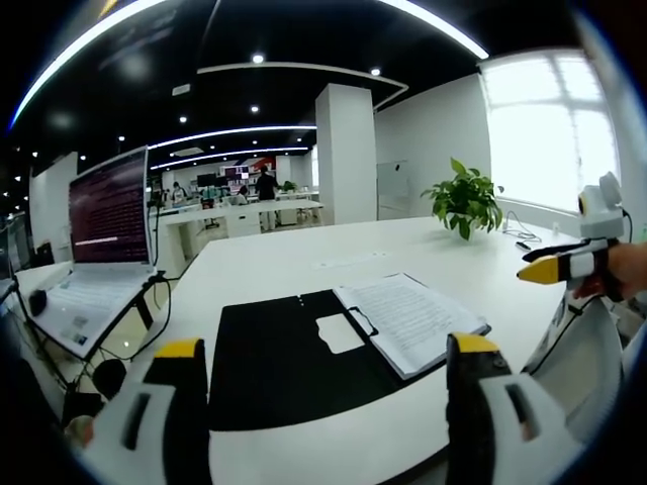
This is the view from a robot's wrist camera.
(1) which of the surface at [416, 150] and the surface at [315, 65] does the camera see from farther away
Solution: the surface at [416, 150]
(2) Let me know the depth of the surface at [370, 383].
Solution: 0.24m
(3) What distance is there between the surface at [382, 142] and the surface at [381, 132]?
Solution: 0.24m
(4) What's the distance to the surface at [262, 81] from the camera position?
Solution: 2.68m
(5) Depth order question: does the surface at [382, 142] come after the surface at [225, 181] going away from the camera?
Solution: no
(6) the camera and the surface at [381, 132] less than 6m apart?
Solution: yes
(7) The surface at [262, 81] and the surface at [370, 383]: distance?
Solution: 3.93m
